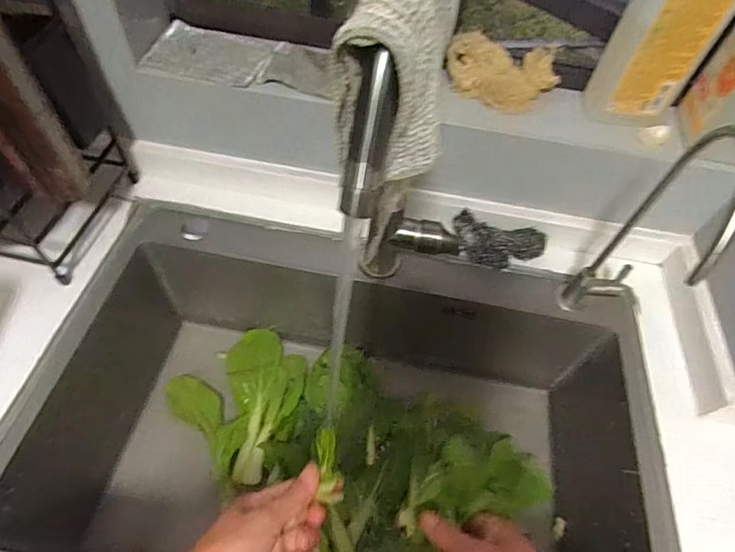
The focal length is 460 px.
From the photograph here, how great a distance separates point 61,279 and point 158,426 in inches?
9.61

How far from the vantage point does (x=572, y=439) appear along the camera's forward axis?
640 mm

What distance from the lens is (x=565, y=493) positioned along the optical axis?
635 millimetres

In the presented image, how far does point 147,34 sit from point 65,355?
0.401 meters

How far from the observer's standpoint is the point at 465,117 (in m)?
0.599

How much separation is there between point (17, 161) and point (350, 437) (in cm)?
51.8

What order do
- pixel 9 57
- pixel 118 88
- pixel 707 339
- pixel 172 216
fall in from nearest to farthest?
pixel 9 57, pixel 707 339, pixel 118 88, pixel 172 216

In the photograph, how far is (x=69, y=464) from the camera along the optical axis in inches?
21.36

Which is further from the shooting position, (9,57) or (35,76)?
(35,76)

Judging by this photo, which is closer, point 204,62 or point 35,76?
point 35,76

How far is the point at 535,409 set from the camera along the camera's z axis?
715 mm

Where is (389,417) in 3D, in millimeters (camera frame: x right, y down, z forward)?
(32, 205, 675)

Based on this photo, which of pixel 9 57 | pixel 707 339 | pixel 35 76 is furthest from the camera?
pixel 707 339

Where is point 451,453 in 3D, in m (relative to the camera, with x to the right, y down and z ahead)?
(0.072, 0.153, 0.399)

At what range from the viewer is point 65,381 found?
1.717 feet

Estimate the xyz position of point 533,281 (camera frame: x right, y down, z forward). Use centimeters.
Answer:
(22.6, 0.7, 63.1)

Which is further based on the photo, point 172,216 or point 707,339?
point 172,216

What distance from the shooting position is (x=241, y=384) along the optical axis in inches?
27.01

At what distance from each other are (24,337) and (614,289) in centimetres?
69.9

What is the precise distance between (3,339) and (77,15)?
1.223ft

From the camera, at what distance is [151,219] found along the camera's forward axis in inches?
25.75

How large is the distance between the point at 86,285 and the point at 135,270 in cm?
6.1

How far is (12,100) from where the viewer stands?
43.9cm
